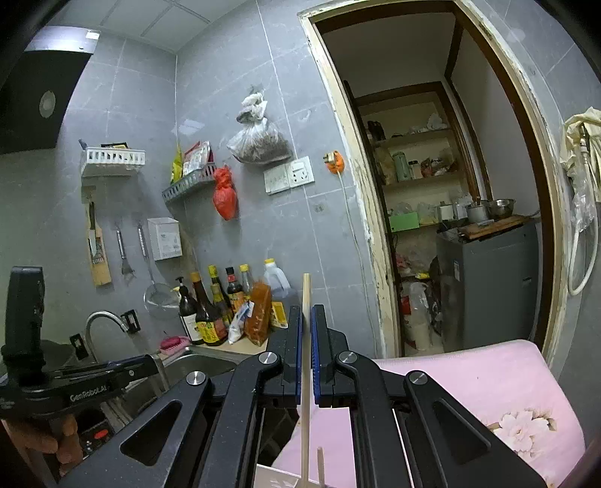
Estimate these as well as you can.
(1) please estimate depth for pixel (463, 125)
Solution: 1.29 m
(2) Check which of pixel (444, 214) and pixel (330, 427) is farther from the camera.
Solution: Pixel (444, 214)
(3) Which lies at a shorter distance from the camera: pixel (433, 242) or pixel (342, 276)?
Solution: Pixel (342, 276)
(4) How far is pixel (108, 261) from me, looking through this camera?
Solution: 0.59 m
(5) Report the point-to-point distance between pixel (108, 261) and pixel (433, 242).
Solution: 2.12 m
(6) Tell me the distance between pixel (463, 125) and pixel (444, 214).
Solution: 0.78 m
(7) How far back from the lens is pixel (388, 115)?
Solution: 1.71 m
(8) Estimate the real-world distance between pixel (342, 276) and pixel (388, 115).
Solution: 1.76 m
